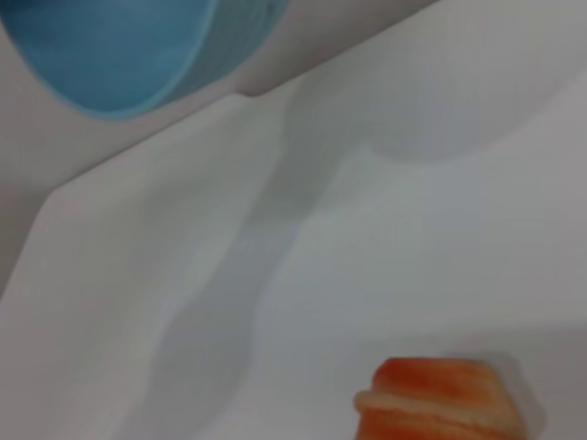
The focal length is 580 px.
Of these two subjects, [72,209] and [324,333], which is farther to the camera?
[72,209]

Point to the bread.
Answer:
[440, 405]

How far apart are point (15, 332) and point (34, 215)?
0.561 feet

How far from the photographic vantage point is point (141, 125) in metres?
0.566

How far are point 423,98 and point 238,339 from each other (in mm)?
190

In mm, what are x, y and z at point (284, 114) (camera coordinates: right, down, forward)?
(-7, -82, 446)

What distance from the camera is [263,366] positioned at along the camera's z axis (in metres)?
0.346

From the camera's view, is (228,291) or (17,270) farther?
(17,270)

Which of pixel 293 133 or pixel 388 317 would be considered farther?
pixel 293 133

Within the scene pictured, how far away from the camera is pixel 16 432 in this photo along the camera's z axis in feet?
1.713

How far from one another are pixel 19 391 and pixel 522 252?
0.486 meters

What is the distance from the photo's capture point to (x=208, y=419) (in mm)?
359

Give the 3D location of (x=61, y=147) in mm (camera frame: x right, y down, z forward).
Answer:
(-239, -75, 607)

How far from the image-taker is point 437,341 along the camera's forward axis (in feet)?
0.905

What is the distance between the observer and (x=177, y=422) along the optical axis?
378mm

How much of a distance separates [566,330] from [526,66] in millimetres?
148

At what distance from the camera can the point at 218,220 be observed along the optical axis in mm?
447

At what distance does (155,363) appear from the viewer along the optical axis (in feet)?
1.387
